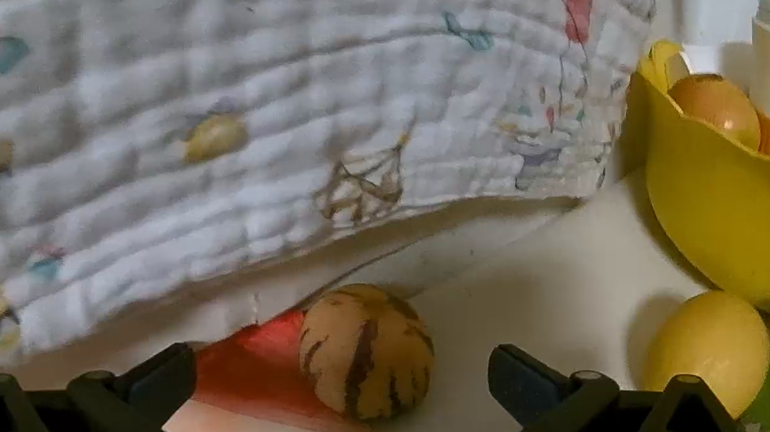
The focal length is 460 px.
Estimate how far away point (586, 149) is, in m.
0.199
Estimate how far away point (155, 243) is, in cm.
11.3
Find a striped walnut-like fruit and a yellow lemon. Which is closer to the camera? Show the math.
Striped walnut-like fruit: pixel (367, 353), depth ≈ 14.9 cm
Yellow lemon: pixel (716, 339), depth ≈ 12.6 cm
Compare the depths: 12.6 < 14.9
Closer to the camera: yellow lemon
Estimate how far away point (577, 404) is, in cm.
8.5
